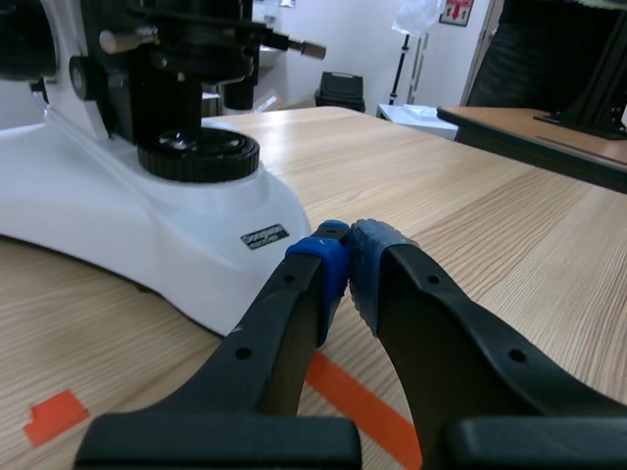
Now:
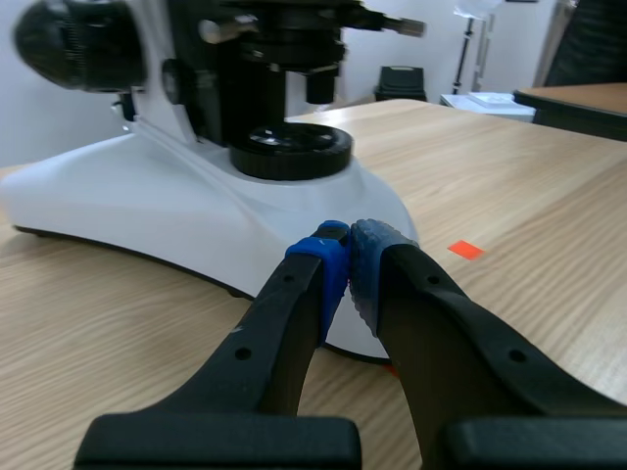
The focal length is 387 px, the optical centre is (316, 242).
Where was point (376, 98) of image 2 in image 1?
[316, 102]
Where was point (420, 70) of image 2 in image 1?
[360, 78]
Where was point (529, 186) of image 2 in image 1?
[435, 197]
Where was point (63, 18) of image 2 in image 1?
out of view
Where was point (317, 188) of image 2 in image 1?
[222, 191]
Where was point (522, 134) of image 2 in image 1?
[436, 149]
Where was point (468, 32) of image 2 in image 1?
[405, 47]
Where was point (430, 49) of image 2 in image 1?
[369, 60]
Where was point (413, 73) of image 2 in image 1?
[353, 81]
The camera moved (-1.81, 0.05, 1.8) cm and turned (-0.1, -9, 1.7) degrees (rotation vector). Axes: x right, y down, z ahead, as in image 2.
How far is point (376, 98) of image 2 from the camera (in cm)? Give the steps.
In image 1: (316, 102)
Lens distortion: small
Without the rotation = (316, 102) rotated by (0.1, 9, -1.7) degrees = (373, 99)
Shift in x = 373 - 376 = -3 px, too small to triangulate
Estimated depth ≈ 238.9 cm
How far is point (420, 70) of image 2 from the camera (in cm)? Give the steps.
In image 1: (360, 78)
Lens distortion: small
Without the rotation = (360, 78) rotated by (0.1, 9, -1.7) degrees = (418, 70)
Shift in x = 418 - 420 = -2 px, too small to triangulate
Estimated depth ≈ 234.6 cm
